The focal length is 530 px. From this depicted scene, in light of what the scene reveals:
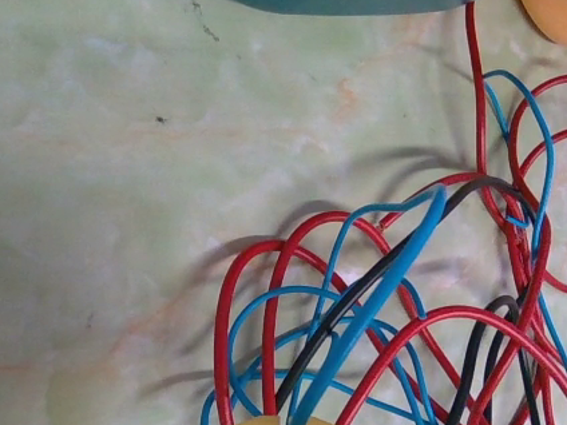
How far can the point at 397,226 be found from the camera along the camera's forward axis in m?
0.180

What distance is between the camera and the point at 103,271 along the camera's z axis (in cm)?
12.2

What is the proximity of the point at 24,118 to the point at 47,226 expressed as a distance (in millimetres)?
24

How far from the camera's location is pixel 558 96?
0.825 feet

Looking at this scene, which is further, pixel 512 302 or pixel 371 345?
pixel 512 302

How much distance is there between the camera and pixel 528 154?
232mm

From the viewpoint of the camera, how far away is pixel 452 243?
19.5 centimetres

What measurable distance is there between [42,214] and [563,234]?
221 mm

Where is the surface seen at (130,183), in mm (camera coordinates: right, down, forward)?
(-37, -7, 128)

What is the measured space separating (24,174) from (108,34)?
4.1cm

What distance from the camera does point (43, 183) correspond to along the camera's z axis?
0.117 m

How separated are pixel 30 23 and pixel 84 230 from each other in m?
0.048

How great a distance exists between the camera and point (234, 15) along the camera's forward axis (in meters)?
0.152

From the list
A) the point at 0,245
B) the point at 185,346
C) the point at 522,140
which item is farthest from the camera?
the point at 522,140

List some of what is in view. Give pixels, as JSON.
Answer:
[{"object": "blue cable", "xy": [385, 270]}]

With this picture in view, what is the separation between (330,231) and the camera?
0.163 m

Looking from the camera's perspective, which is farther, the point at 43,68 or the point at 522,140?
the point at 522,140

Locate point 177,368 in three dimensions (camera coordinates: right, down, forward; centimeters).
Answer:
(-2.7, 3.9, 12.9)
